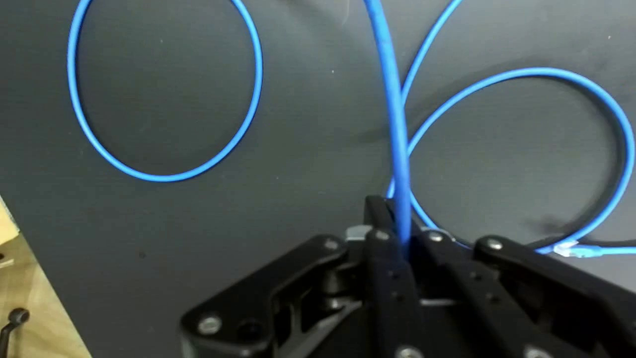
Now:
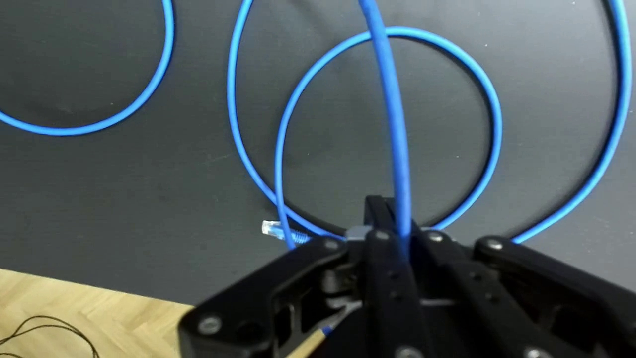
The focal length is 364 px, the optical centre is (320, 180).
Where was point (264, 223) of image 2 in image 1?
hidden
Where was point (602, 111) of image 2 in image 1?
out of view
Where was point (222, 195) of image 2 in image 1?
hidden
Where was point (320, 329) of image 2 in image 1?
moved
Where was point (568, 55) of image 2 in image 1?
out of view
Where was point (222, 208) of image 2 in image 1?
hidden
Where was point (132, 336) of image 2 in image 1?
out of view
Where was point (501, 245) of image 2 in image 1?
on the gripper
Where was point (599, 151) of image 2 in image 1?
out of view
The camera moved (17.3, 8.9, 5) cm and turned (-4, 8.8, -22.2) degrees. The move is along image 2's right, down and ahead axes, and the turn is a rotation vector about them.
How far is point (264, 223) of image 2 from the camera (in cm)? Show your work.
Same point in image 1: hidden, so can't triangulate
Depth by eye ~ 32.6 cm
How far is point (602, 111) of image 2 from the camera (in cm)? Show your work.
Same point in image 1: out of view, so can't triangulate
Depth by eye ~ 27.0 cm
